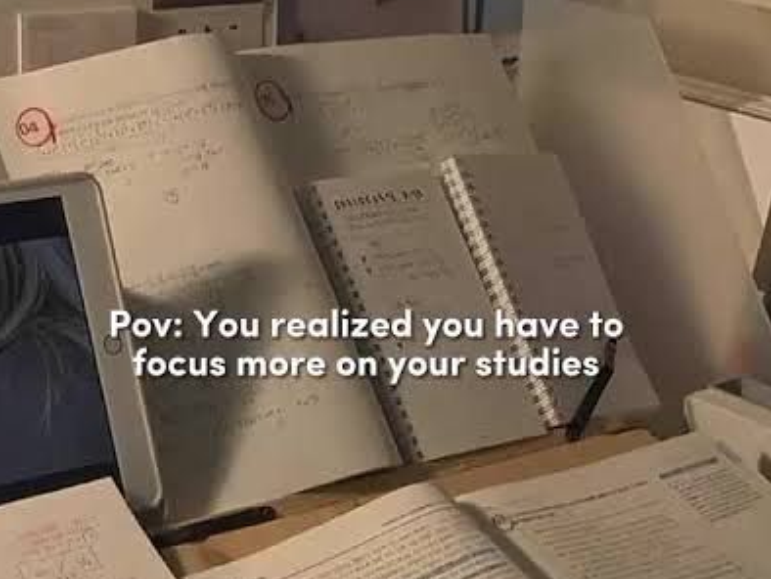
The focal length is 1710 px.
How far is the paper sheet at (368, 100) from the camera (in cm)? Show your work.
Edge pixels: (262, 118), (511, 81)
True size ≈ 18.5 cm
Size in the image = sqrt((511 - 262)^2 + (118 - 81)^2) = 252 px
Depth = focal length * true size / size in the image = 1710 * 18.5 / 252 = 125.5 cm
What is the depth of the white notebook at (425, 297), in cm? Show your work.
Edge pixels: (365, 175), (480, 450)
True size ≈ 20.4 cm
Size in the image = sqrt((480 - 365)^2 + (450 - 175)^2) = 298 px
Depth = focal length * true size / size in the image = 1710 * 20.4 / 298 = 117.1 cm
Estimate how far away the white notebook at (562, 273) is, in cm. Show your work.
Edge pixels: (491, 152), (603, 422)
True size ≈ 21.0 cm
Size in the image = sqrt((603 - 491)^2 + (422 - 152)^2) = 292 px
Depth = focal length * true size / size in the image = 1710 * 21.0 / 292 = 123.0 cm
